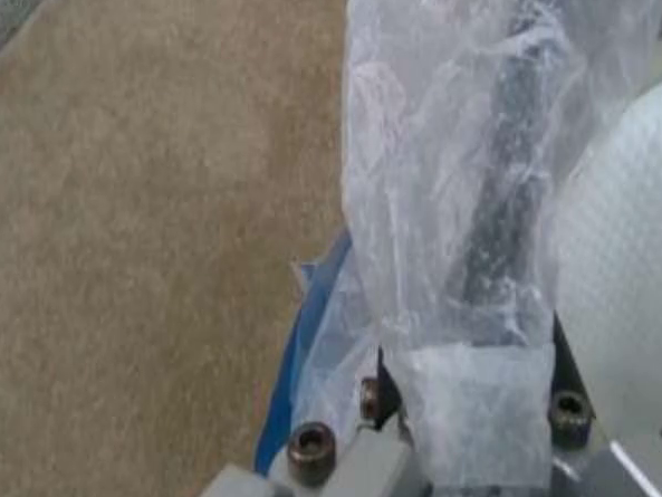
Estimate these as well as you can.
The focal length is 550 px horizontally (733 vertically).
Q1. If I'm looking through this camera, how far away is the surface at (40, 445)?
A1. approximately 37.2 centimeters

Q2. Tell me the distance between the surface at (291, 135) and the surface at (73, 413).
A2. approximately 22.8 centimeters

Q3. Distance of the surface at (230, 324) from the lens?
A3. approximately 40.4 centimeters

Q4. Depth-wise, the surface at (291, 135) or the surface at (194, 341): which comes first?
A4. the surface at (194, 341)

